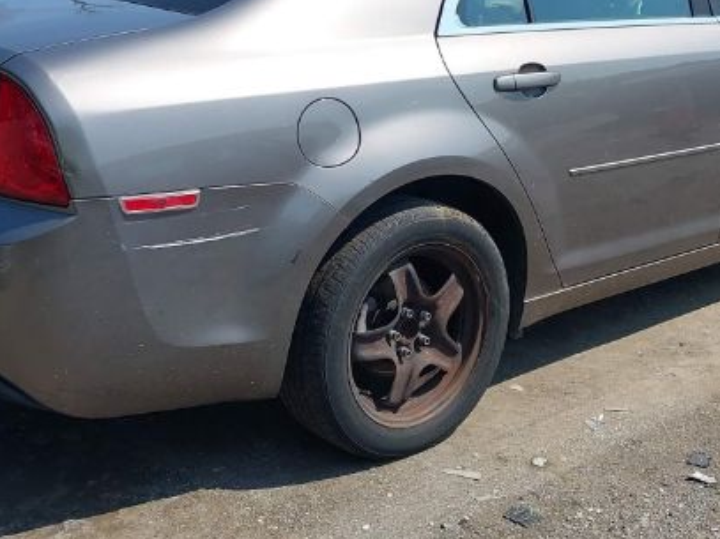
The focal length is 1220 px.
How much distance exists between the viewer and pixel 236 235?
3.11m

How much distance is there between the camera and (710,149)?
4207 millimetres

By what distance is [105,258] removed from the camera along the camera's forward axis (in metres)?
2.97

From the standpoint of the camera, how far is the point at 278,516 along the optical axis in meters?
3.40

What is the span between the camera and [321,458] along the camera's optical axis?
3.69 metres

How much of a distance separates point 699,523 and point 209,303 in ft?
4.83

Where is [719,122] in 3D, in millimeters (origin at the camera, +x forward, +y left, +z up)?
(4204, -1263, 516)

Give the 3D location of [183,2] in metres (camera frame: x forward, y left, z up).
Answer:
(3.40, 0.49, 0.75)

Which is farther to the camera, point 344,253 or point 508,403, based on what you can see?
point 508,403

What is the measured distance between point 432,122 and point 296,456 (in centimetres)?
109

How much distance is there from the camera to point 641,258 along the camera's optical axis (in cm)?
418

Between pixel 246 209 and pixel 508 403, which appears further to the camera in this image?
pixel 508 403

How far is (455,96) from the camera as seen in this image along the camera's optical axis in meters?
3.48

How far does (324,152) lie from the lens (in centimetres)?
321

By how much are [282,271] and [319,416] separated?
48 cm

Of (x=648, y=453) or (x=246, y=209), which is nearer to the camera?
(x=246, y=209)

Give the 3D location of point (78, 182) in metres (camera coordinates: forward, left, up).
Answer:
(2.91, 0.66, 0.21)

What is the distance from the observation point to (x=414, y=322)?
362 cm

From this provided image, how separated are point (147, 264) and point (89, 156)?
11.9 inches

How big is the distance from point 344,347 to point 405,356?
29cm

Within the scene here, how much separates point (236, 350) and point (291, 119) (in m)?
0.62
